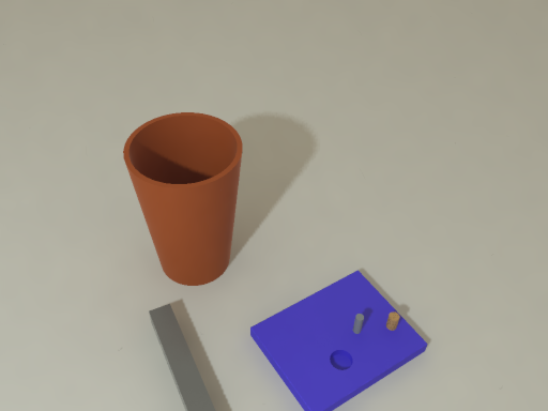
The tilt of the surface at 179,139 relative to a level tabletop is 84 degrees.
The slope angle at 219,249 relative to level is 84 degrees.
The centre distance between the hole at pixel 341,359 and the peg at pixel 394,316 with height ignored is 4 centimetres.
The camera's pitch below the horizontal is 45 degrees.
